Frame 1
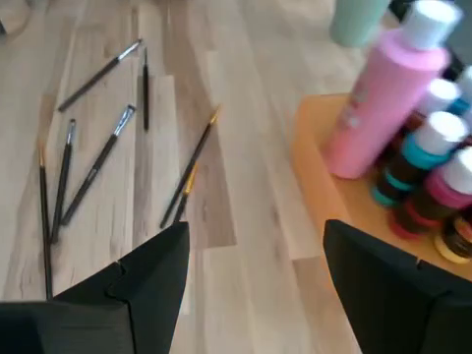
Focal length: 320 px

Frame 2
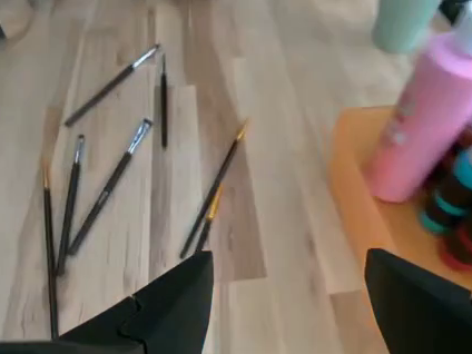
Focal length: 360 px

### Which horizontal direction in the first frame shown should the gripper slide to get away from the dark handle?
Right

